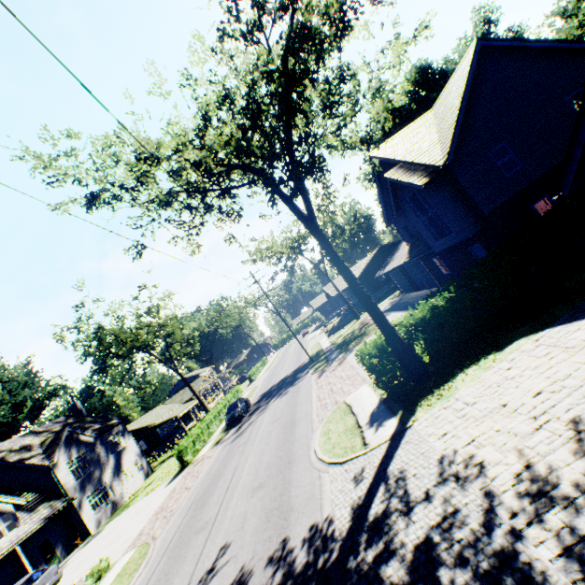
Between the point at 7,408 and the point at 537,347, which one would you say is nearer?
the point at 537,347

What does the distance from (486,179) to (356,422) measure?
14003 millimetres

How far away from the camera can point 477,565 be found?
460cm

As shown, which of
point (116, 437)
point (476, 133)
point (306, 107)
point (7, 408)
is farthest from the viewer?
point (7, 408)

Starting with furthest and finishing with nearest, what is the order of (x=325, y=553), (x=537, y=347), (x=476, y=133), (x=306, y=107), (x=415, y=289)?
1. (x=415, y=289)
2. (x=476, y=133)
3. (x=306, y=107)
4. (x=537, y=347)
5. (x=325, y=553)

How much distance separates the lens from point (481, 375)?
9320mm

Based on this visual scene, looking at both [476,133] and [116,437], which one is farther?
[116,437]

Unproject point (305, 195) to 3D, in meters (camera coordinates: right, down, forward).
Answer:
(0.53, -3.97, 12.30)

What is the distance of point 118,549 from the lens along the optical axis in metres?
17.0

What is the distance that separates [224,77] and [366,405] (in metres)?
12.8

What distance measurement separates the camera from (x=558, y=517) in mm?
4526

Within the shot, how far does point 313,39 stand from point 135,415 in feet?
278

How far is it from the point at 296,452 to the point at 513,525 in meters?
9.50

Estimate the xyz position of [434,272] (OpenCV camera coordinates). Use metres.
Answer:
(11.72, -1.65, 24.70)

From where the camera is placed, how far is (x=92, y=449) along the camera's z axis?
30.0 meters

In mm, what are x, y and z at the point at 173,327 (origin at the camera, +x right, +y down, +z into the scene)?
(-14898, 4411, 37502)

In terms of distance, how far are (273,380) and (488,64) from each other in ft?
119

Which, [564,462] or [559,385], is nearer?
[564,462]

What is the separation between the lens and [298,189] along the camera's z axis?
11.7m

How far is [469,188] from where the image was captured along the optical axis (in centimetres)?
1570

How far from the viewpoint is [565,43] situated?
15.6 metres

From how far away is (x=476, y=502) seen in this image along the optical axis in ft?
18.4

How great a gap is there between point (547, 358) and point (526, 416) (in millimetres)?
2324
